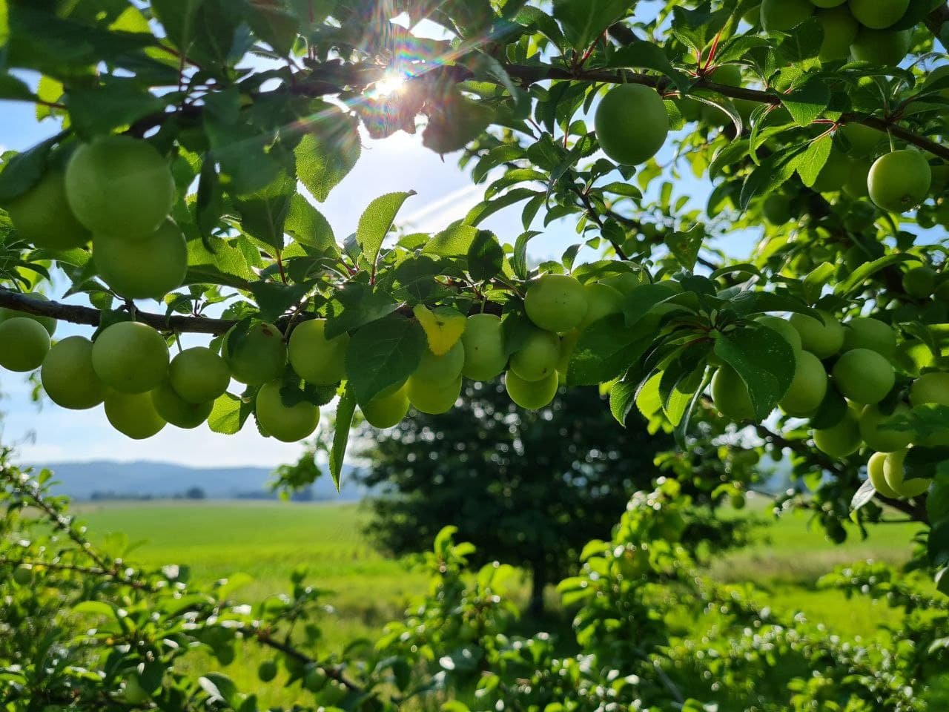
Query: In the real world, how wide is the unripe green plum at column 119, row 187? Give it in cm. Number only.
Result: 3.0
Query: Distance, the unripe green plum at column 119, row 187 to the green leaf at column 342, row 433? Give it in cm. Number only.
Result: 10.0
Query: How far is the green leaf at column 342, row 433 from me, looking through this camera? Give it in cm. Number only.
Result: 25.5
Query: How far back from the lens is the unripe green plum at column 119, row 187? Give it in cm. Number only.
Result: 22.7
